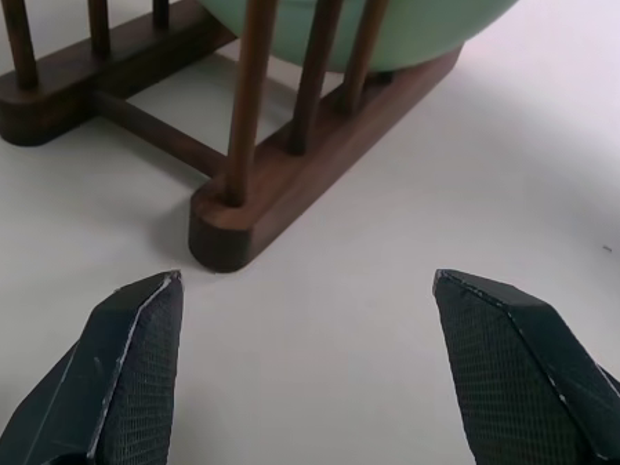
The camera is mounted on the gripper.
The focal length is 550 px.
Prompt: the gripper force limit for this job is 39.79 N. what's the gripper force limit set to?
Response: 39.79 N

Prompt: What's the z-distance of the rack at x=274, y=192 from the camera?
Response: 184 millimetres

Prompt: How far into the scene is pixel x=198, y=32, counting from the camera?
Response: 261 millimetres

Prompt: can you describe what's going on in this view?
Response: a dark wooden rack with upright pegs stands on a pale surface, holding a mint green dish. two dark, ridged gripper fingers are open in the foreground with nothing between them.

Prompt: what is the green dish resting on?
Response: it's resting in a dark brown wooden rack.

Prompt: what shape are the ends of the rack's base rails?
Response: they're rounded off.

